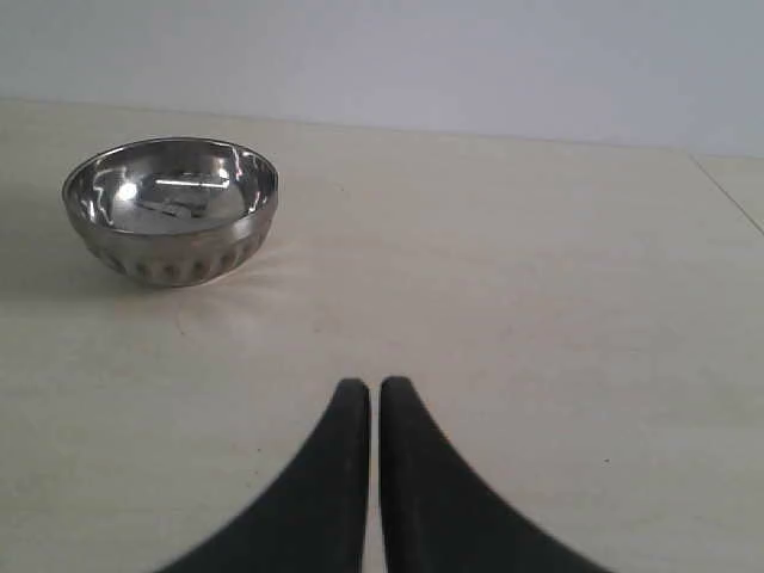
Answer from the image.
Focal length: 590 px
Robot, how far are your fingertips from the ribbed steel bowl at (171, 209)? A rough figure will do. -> Estimated at 36 cm.
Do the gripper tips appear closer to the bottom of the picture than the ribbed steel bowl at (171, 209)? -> Yes.
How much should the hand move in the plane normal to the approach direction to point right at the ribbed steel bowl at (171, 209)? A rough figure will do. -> You'd move 15 cm to the left and 4 cm down.
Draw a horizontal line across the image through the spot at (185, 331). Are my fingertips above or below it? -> The fingertips appear below the spot at (185, 331) in the image.
